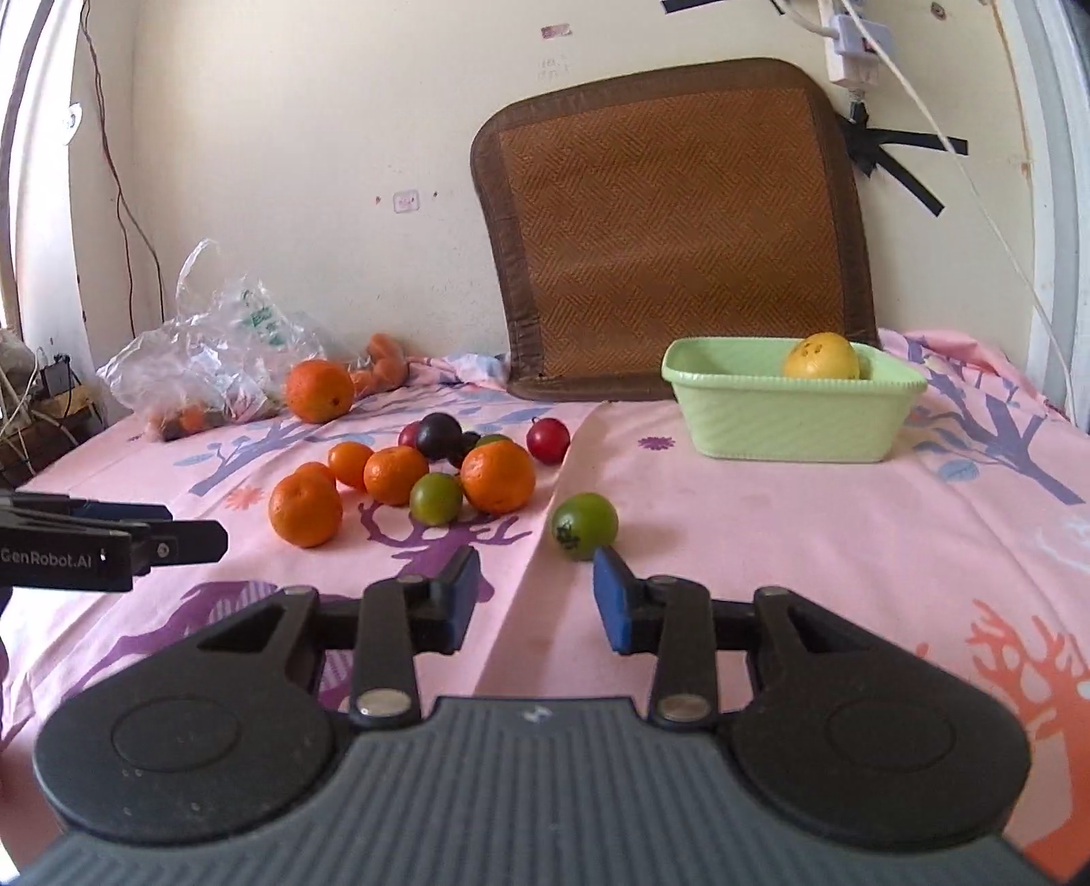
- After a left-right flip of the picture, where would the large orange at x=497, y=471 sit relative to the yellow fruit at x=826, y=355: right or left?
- Right.
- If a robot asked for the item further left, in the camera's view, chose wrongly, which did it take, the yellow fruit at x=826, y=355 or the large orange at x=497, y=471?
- The yellow fruit.
